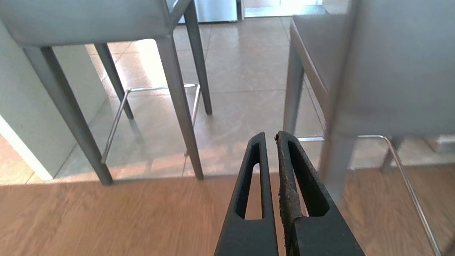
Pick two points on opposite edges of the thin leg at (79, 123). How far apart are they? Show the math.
Physical size ≈ 48.0 cm
Edge pixels: (36, 47), (112, 179)
Size in the image = sqrt((112 - 36)^2 + (179 - 47)^2) = 152 px
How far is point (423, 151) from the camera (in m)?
1.049
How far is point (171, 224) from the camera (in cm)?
84.6
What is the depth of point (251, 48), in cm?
182.7
